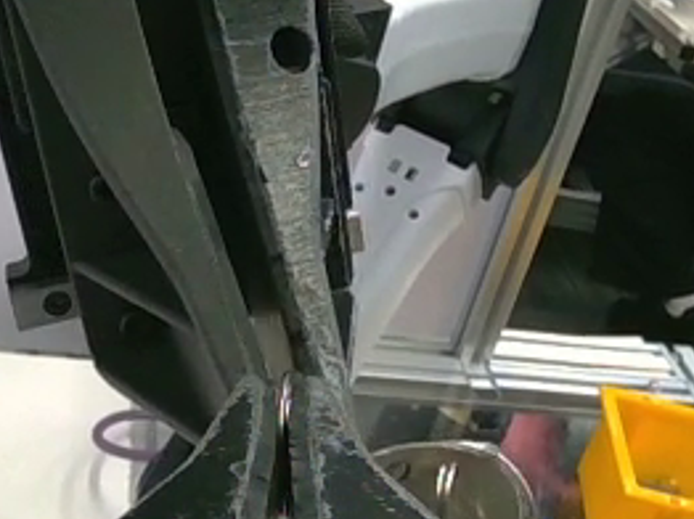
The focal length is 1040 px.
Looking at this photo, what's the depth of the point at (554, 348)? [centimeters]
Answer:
96.3
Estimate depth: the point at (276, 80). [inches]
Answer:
7.2
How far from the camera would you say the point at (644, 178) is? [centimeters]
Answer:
213.4
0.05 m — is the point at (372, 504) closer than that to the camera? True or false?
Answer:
false
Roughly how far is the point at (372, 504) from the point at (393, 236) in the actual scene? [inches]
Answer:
14.7
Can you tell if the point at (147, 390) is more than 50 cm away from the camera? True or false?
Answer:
false
